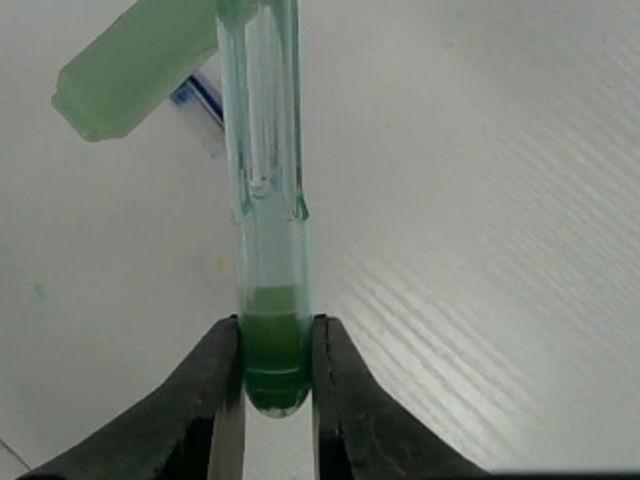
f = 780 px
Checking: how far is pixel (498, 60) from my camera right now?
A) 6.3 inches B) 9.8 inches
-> B)
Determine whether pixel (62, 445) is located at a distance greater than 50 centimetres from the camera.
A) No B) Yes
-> A)
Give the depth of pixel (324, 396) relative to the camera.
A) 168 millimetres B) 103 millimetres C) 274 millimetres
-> B)
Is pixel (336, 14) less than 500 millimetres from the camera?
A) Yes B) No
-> A)
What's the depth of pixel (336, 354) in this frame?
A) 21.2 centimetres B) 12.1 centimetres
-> B)
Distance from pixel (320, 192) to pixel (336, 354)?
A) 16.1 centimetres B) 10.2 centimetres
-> A)
